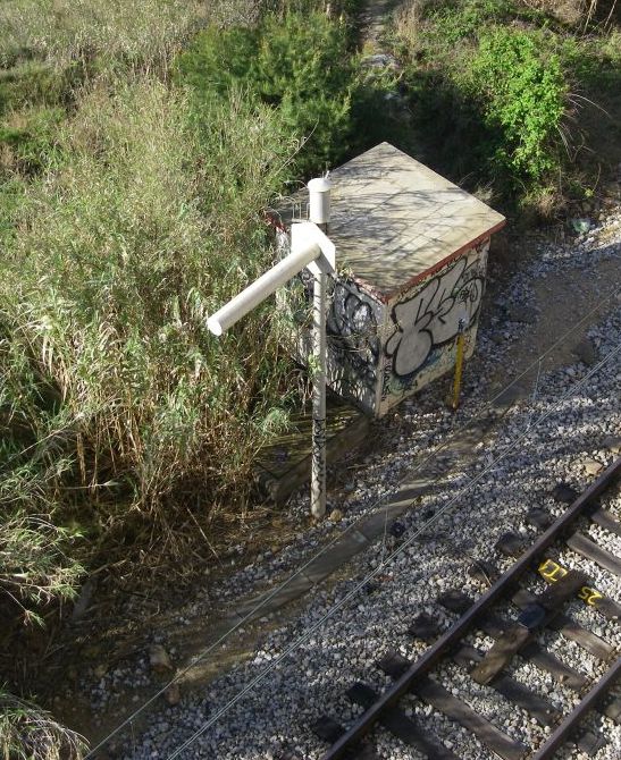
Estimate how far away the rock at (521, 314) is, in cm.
1080.5
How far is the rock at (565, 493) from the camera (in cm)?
853.1
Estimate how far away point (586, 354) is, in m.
10.24
